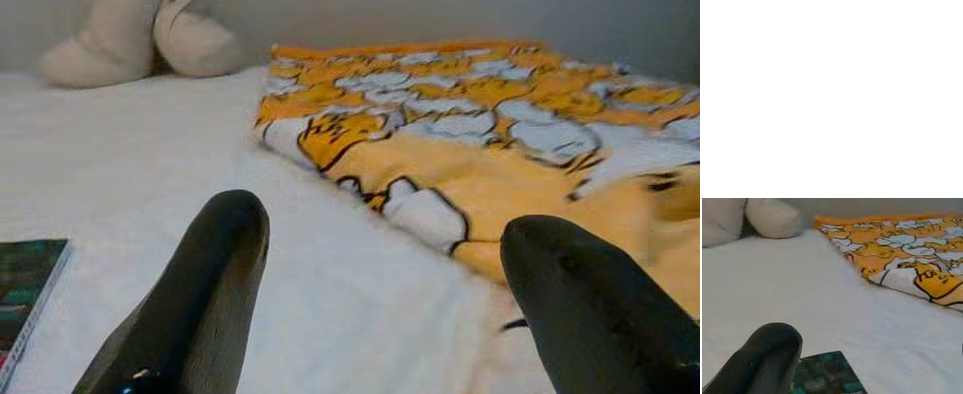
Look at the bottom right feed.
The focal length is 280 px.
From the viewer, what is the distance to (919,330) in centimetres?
46.8

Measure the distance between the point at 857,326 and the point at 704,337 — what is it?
0.260 metres

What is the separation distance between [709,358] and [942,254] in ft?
2.237

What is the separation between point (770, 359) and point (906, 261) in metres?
0.732

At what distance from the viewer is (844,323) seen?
502 mm

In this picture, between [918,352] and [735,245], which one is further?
[735,245]

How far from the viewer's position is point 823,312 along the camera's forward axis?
1.794ft

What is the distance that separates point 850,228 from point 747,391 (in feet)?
3.623

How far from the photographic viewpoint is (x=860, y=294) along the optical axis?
1.996ft

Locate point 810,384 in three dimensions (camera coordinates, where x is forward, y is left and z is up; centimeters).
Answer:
(34.9, 2.8, -11.2)

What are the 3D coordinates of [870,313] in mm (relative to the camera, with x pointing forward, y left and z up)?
(532, -75, -34)

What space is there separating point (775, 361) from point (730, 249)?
3.040ft

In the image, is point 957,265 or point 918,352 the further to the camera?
point 957,265

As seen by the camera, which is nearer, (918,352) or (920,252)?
(918,352)

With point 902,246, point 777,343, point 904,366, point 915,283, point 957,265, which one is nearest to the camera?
point 777,343

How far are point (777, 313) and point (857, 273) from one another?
0.259 meters

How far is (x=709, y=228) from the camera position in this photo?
99.3 cm

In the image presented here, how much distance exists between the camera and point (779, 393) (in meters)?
0.088

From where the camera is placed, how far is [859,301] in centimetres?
58.1

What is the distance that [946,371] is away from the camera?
0.370 metres

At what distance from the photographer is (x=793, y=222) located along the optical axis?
104.9 cm

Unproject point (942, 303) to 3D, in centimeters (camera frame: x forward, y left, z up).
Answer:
(54.0, -22.2, -1.4)

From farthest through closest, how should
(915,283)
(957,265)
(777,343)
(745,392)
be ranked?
(957,265) > (915,283) > (777,343) > (745,392)
